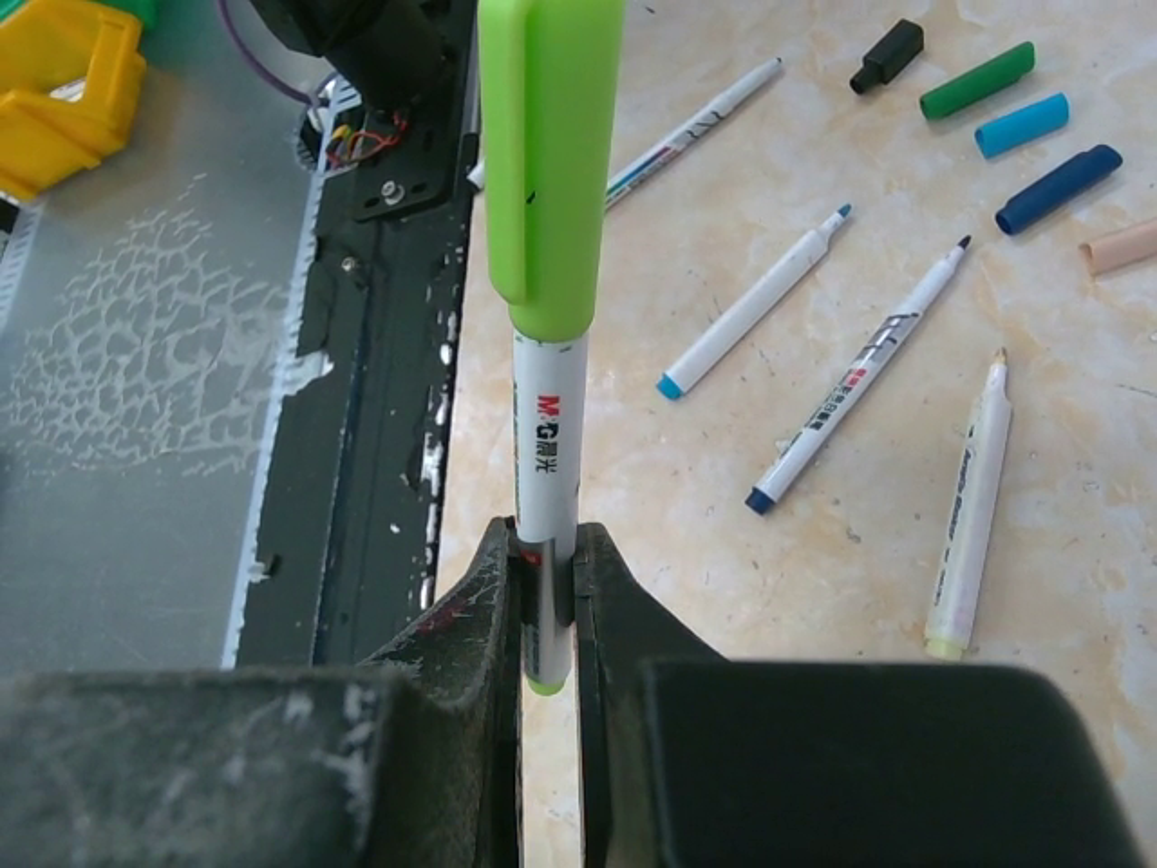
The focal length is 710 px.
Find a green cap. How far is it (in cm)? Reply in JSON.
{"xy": [548, 53], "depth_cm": 6.3}
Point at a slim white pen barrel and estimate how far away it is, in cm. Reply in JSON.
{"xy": [548, 369], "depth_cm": 9.3}
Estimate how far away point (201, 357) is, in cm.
46.3
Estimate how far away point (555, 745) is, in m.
0.29
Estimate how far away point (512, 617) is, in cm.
10.1
